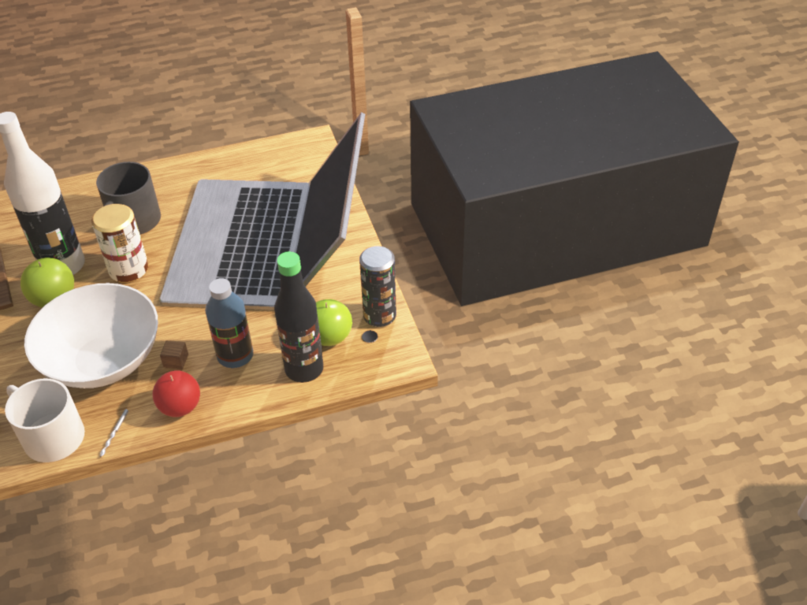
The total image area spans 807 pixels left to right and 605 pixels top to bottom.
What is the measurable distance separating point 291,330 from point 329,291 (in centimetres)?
22.5

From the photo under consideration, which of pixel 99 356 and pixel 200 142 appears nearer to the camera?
pixel 99 356

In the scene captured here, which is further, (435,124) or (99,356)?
(435,124)

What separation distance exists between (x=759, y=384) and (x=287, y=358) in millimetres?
1551

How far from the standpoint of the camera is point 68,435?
1352 millimetres

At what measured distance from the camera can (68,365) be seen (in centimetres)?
147.7

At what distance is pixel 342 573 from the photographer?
7.120 ft

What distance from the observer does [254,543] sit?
2.223 metres

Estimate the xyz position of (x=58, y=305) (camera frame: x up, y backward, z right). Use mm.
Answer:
(-4, -1498, -535)

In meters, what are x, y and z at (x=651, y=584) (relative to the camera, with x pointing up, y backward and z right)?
(-0.624, -2.140, 0.549)

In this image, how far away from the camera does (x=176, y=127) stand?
3.305 m

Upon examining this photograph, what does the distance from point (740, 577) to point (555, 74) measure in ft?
4.801

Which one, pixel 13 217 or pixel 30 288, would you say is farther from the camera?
pixel 13 217

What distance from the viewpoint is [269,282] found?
158.2 centimetres

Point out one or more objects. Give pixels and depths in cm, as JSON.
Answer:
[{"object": "bowl", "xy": [92, 335], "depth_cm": 152.0}, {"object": "laptop", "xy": [262, 230], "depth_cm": 166.9}]

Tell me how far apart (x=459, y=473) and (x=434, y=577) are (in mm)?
278

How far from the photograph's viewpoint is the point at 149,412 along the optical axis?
142.3 centimetres

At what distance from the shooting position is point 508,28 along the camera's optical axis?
145.44 inches
